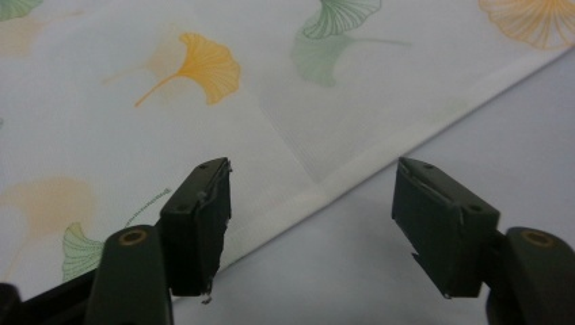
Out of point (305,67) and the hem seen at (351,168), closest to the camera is the hem seen at (351,168).
